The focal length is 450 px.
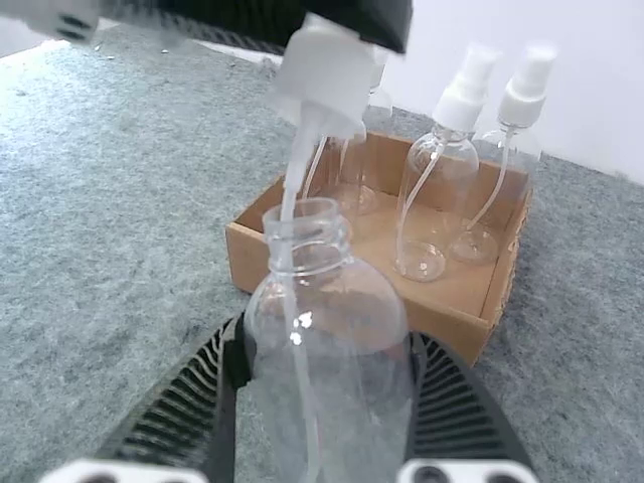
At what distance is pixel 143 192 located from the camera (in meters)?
0.372

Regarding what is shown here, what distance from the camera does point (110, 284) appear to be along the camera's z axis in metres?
0.297

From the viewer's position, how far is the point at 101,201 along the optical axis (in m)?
0.361

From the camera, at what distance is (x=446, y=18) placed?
436 mm

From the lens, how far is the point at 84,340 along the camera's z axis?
0.265m

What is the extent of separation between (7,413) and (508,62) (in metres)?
0.463

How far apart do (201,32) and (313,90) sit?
1.18 inches

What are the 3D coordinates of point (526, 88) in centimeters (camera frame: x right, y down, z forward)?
(10.3, -8.1, 24.0)

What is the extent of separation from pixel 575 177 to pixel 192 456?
432mm

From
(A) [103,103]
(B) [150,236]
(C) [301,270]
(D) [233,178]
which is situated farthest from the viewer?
(A) [103,103]

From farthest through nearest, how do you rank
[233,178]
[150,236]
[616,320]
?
[233,178], [150,236], [616,320]

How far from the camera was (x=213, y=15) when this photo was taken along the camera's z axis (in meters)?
0.103

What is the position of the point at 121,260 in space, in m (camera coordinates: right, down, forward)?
(-0.145, 0.012, 0.314)

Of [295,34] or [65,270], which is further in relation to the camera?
[65,270]

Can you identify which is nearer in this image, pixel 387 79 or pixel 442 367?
pixel 442 367

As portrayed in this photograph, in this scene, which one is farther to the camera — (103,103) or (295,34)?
(103,103)

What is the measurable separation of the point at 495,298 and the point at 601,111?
0.262 m

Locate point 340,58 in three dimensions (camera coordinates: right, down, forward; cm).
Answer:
(0.2, -4.3, 10.7)

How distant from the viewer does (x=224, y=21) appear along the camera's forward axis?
0.104m

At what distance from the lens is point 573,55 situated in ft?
1.297

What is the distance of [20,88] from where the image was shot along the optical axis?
0.511 metres

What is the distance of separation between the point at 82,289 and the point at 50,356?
0.165 feet

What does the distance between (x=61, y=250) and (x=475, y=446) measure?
1.057ft
